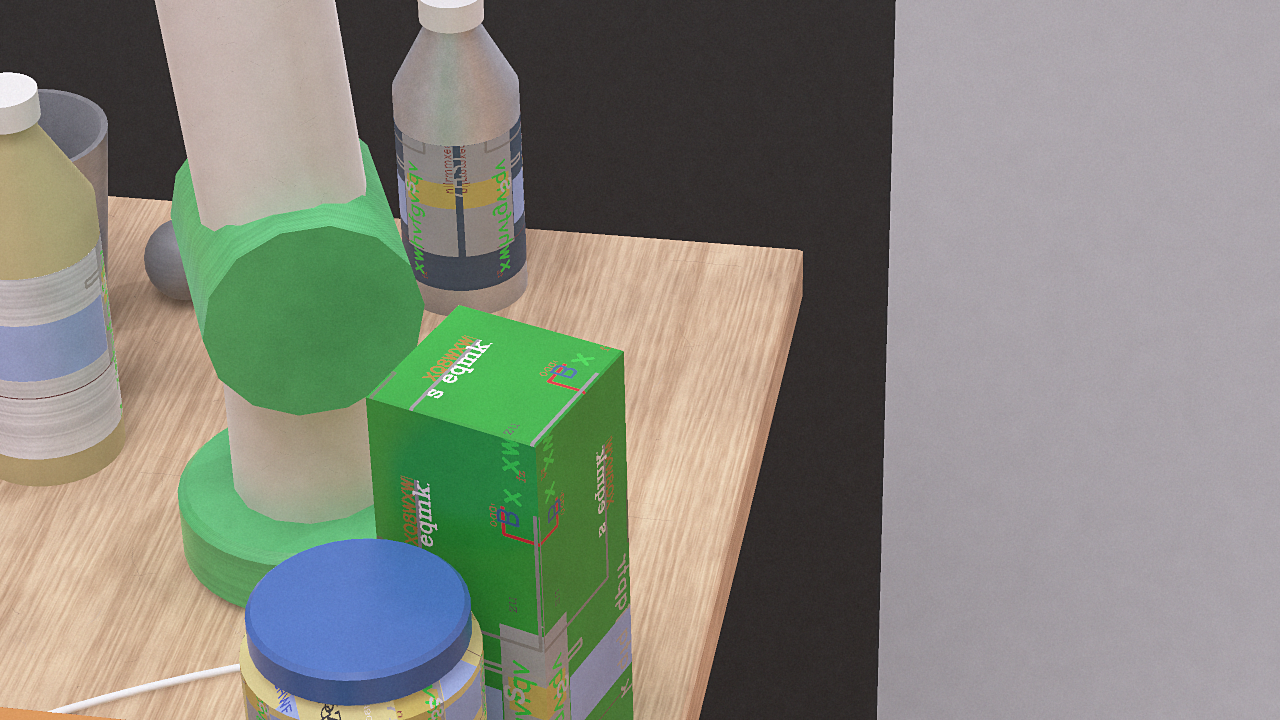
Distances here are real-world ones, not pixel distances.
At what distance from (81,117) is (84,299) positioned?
139 millimetres

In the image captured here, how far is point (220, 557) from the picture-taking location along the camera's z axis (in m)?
1.45

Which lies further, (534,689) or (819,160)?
(819,160)

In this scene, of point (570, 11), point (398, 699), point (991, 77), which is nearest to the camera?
point (398, 699)

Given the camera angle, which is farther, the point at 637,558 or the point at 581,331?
the point at 581,331

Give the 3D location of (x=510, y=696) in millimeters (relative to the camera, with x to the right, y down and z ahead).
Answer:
(-48, 125, 1278)

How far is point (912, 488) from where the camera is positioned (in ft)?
9.79

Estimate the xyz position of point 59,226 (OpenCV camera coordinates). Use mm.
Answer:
(-248, -57, 1468)

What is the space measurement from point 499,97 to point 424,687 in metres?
0.45

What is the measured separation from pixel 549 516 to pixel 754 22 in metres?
0.79

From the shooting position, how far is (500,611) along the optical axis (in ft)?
4.12

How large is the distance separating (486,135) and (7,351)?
246mm

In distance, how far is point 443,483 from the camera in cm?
123.6

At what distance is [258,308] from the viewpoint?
136.7 centimetres

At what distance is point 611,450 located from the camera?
1.26 m

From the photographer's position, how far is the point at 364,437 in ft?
4.72

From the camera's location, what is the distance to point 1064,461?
301.2 centimetres
